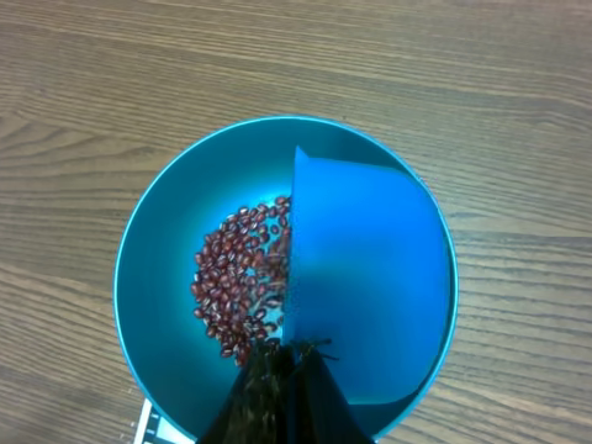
What's the distance from my viewpoint to the spot at (x=252, y=263) in mm? Answer: Approx. 243 mm.
What's the distance from my viewpoint to the spot at (x=5, y=204) in mm? Answer: Approx. 326 mm.
What's the distance from my viewpoint to the spot at (x=316, y=392) in mm? Answer: Approx. 68 mm.
What's the distance from my viewpoint to the spot at (x=180, y=164) in mm? Answer: Approx. 210 mm.
What's the distance from my viewpoint to the spot at (x=501, y=137) in mm? Answer: Approx. 300 mm.
What's the distance from my viewpoint to the spot at (x=512, y=123) in mm? Answer: Approx. 301 mm.
